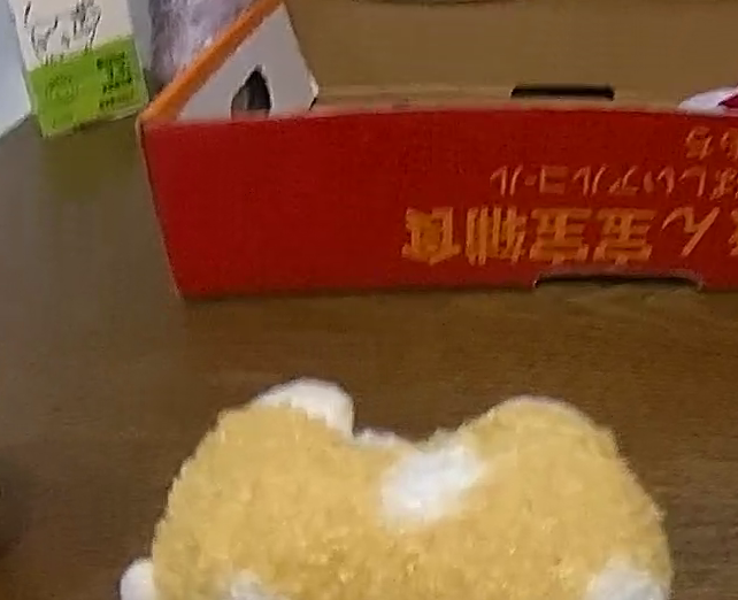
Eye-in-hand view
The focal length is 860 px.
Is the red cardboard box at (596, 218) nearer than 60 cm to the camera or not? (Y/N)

Y

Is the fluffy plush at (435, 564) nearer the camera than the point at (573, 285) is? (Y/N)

Y

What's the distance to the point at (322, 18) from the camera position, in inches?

18.9 in

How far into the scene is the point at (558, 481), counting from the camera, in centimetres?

14.2 cm

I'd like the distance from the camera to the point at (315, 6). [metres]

0.476 m

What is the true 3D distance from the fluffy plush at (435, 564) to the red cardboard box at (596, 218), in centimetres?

17.8 cm

